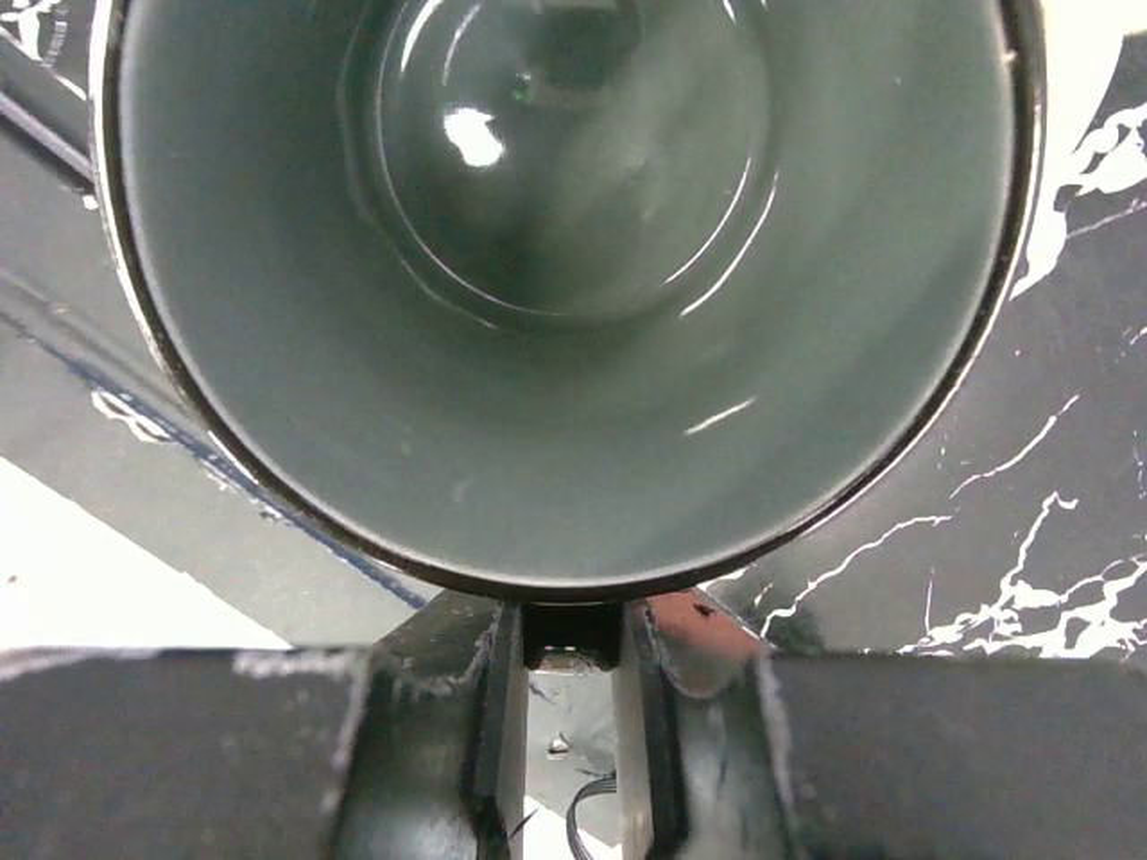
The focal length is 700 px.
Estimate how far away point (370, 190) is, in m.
0.125
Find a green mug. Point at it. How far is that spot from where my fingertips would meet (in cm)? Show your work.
Where the fingertips would meet: at (572, 529), depth ≈ 14.9 cm
Green mug: at (567, 296), depth ≈ 13.8 cm
Forward = object depth − fingertip depth = 13.8 − 14.9 = -1.1 cm
Right of the fingertips ≈ -0.1 cm
Down from the fingertips ≈ -4.7 cm
Total distance = √(forward² + right² + down²) = √((-1.1)² + (-0.1)² + (-4.7)²) = 4.8 cm
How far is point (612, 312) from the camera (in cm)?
13.8
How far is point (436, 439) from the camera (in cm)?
10.7
